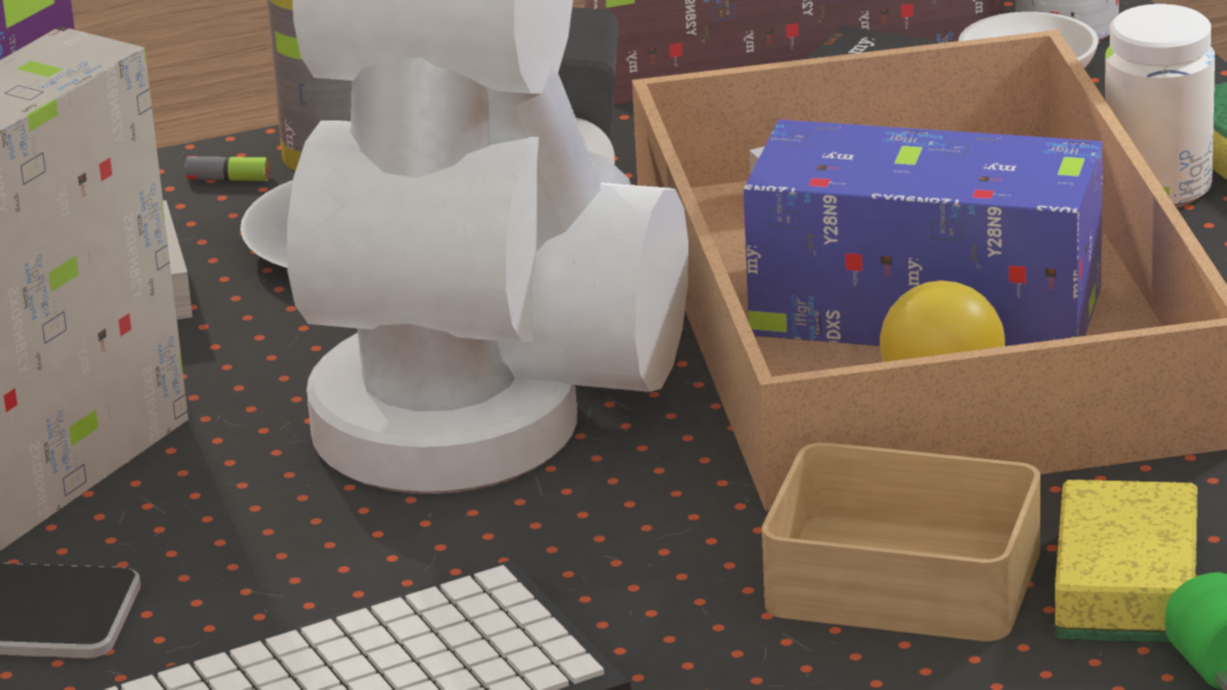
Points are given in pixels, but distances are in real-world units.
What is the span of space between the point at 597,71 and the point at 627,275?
180 mm

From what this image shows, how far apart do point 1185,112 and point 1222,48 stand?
1.684 m

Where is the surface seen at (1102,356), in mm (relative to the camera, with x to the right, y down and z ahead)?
(253, 6, 2099)

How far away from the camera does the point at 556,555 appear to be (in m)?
2.080

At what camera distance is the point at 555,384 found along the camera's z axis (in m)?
2.165

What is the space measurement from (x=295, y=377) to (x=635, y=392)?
0.631 ft

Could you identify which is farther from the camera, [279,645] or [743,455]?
[743,455]

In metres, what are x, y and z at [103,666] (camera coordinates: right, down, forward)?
(-0.253, 0.159, 2.010)

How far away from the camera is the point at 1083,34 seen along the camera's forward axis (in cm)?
255.3

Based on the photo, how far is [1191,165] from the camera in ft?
7.771

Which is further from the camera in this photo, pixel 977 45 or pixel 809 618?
pixel 977 45

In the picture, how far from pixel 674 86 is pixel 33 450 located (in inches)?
19.30

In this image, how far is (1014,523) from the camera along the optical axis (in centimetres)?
206.4

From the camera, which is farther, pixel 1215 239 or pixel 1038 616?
pixel 1215 239

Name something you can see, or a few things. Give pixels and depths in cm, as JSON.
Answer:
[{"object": "tray", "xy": [902, 540], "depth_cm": 206.9}, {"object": "battery", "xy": [226, 169], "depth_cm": 247.2}]

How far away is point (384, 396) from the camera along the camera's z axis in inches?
84.78

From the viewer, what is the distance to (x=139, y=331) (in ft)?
7.108

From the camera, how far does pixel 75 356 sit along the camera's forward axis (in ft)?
6.972
